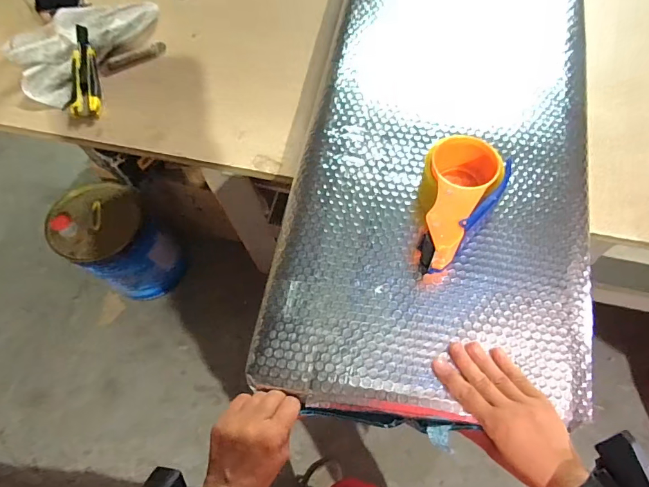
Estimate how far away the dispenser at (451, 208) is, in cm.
46.9
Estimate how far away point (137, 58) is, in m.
0.65
